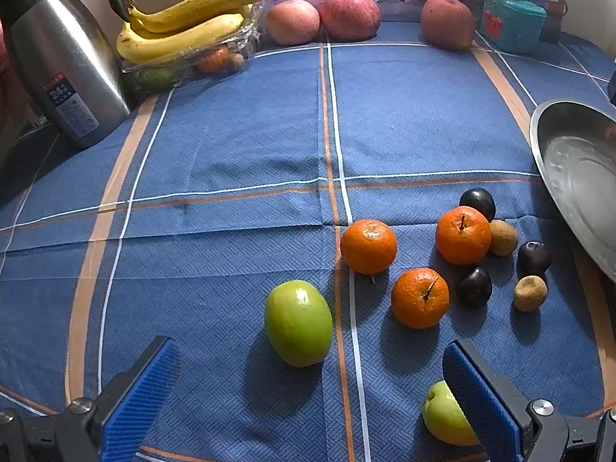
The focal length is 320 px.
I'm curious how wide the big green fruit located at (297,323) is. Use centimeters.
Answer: Just about 3.9 cm.
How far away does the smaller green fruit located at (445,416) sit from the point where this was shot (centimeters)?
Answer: Estimated at 13.9 cm.
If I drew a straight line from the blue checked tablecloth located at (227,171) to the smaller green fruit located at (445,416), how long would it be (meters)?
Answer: roughly 0.248 m
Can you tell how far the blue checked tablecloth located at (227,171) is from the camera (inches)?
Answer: About 10.5 in from the camera.
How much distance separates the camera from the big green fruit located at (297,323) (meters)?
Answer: Around 0.167 m.
